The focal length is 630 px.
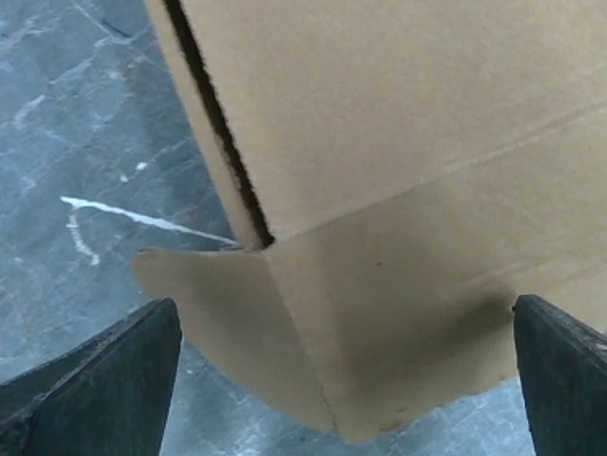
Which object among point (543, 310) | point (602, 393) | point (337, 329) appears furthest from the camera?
point (337, 329)

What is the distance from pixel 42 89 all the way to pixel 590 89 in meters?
0.174

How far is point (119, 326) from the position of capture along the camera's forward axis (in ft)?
0.422

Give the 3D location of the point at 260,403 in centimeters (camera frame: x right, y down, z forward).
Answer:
(-1.4, 5.7, 20.5)

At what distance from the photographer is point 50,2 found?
8.80 inches

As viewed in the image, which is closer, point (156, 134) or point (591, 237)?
point (591, 237)

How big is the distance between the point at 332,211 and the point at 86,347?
0.060 meters

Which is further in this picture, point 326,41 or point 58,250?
point 58,250

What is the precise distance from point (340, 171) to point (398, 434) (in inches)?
4.00

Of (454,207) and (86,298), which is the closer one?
(454,207)

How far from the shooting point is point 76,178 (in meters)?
0.216

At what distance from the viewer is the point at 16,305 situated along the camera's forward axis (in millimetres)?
211

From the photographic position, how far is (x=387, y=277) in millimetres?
148

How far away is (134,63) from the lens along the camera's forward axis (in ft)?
0.723

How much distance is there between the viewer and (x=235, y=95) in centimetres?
14.8

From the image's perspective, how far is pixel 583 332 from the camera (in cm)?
11.2

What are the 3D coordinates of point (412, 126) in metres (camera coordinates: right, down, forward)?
(0.026, -0.024, 0.147)

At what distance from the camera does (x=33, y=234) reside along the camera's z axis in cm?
21.4

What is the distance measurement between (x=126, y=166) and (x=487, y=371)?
5.28 inches

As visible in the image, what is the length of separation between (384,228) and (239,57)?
0.172 ft

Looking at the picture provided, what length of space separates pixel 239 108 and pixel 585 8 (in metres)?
0.088

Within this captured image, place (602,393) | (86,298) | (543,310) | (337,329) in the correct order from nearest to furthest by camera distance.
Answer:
(602,393)
(543,310)
(337,329)
(86,298)

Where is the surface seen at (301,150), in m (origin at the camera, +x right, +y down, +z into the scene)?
(0.000, -0.018, 0.147)
